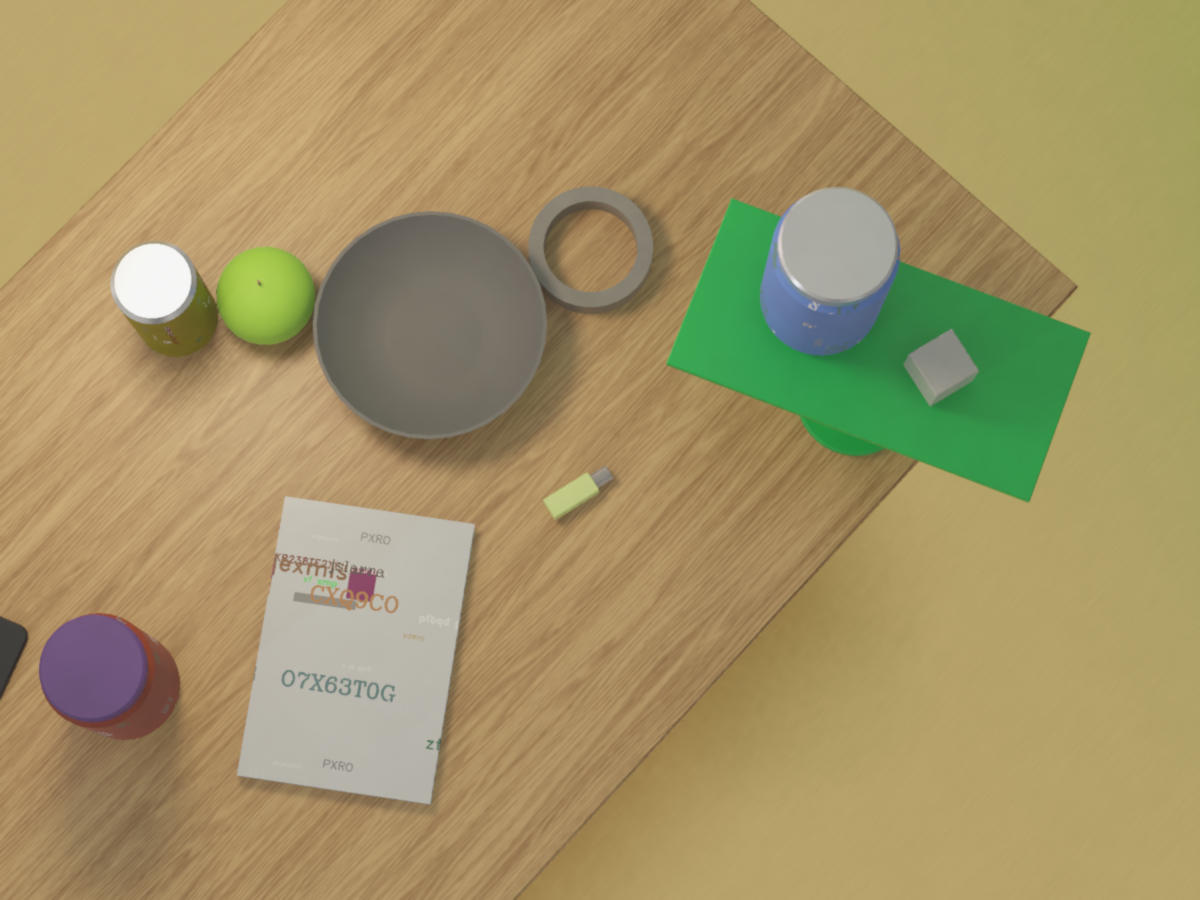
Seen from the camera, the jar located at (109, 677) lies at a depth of 6 ft.
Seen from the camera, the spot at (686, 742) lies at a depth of 9 ft.
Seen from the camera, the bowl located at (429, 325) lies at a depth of 7 ft.
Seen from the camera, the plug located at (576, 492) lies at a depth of 7 ft.
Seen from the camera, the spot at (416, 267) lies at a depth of 7 ft.
